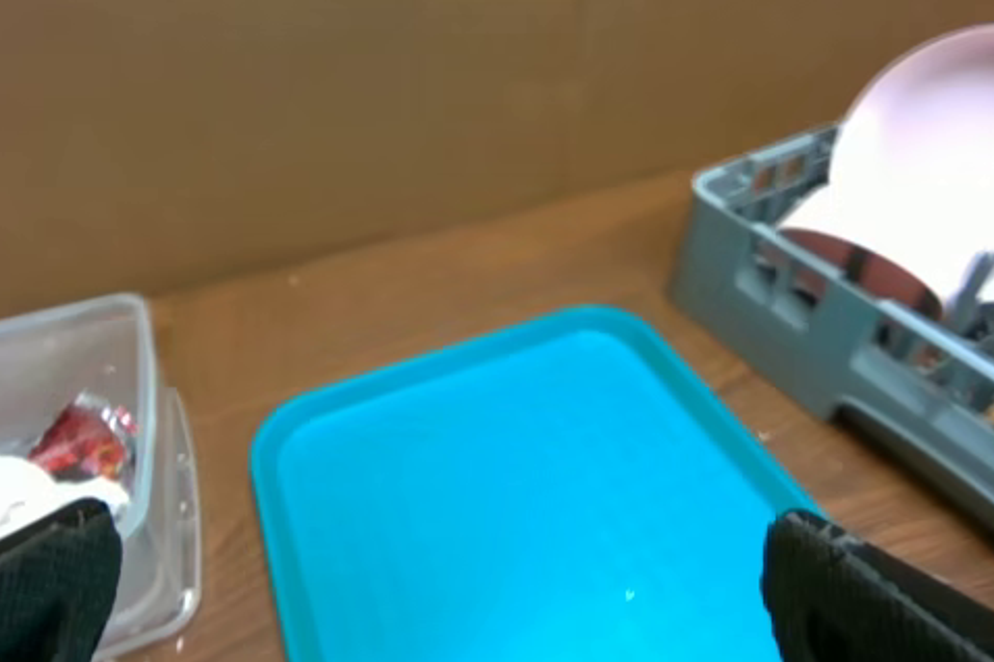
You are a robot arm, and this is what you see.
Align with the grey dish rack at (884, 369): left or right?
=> Right.
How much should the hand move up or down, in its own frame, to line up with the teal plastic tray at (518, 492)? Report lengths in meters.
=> Down by 0.228 m.
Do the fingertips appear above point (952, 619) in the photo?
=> Yes.
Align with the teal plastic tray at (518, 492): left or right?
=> Right.
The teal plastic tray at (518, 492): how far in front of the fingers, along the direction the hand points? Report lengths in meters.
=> 0.261 m.
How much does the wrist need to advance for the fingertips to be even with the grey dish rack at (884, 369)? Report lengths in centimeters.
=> 27.9 cm.
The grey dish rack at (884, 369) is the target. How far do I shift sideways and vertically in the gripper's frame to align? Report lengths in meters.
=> Right by 0.269 m and down by 0.147 m.
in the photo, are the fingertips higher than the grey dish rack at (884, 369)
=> No.
